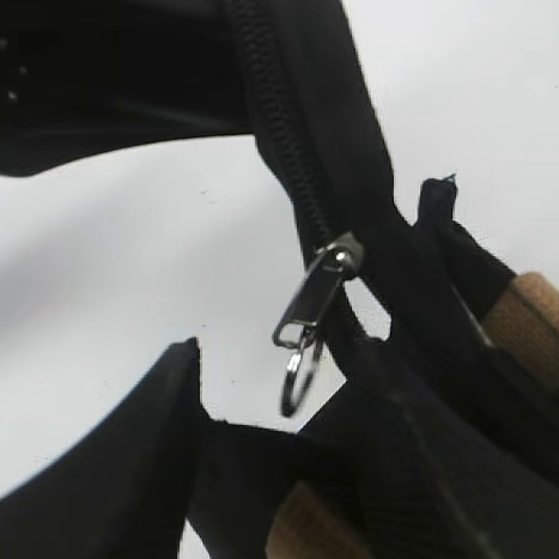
- What's the along-axis gap between the gripper tips and the tan strap @ (546, 324) (millimeters)? Digits only.
= 23
- Before approaching the tan strap @ (546, 324), how far must I move horizontally and vertically to be lined up (millimeters)?
= 66 to the right, 1 up
